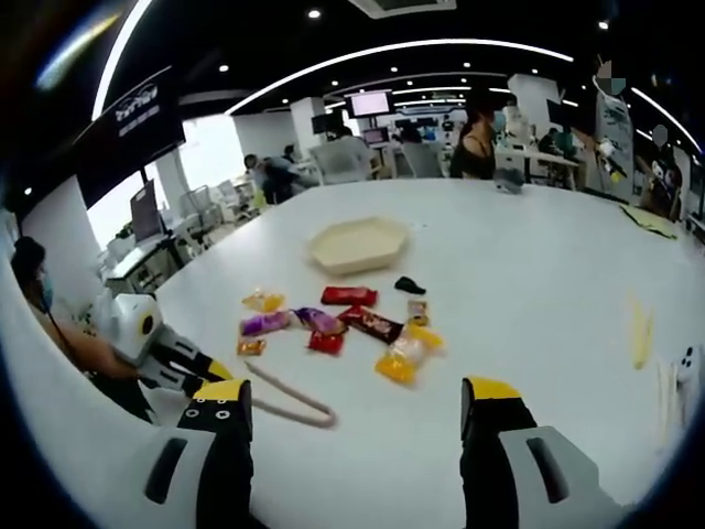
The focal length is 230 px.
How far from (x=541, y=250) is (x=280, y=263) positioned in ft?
1.840

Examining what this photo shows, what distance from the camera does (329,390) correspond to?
227mm

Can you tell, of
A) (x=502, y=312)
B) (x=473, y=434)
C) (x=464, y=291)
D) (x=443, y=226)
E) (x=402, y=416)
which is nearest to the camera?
(x=473, y=434)

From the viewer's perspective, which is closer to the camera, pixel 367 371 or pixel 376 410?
pixel 376 410

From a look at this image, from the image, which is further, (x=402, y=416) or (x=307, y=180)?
(x=307, y=180)

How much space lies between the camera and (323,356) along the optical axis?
0.269 m

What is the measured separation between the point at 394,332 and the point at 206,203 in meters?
3.035

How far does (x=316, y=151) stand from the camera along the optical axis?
1.847 m

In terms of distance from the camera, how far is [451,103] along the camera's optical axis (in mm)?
4678

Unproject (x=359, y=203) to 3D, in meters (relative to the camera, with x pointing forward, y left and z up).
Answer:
(0.793, -0.011, 0.244)

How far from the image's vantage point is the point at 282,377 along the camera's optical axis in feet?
0.817

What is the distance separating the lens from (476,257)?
1.264 feet

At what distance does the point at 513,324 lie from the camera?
0.799 feet

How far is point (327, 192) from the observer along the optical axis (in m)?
1.071

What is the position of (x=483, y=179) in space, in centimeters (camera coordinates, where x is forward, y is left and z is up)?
(90.6, -58.7, 43.6)

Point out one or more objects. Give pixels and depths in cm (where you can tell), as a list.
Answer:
- yellow strip (639, 325)
- snacks (348, 295): 34.2 cm

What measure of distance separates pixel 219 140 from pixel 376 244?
5.538 meters

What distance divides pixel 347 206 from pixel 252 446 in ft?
2.415
